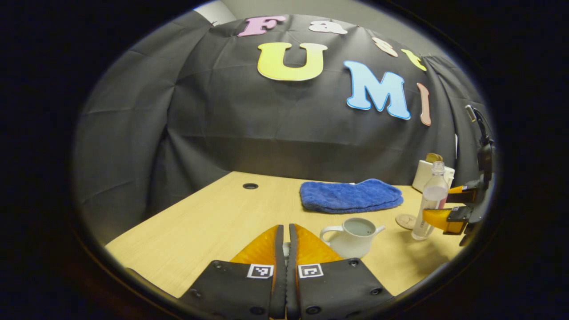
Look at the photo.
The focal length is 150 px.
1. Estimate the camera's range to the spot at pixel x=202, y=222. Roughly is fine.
248 millimeters
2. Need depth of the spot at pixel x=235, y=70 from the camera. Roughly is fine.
515 millimeters
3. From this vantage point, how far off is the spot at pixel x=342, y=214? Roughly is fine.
348 millimeters
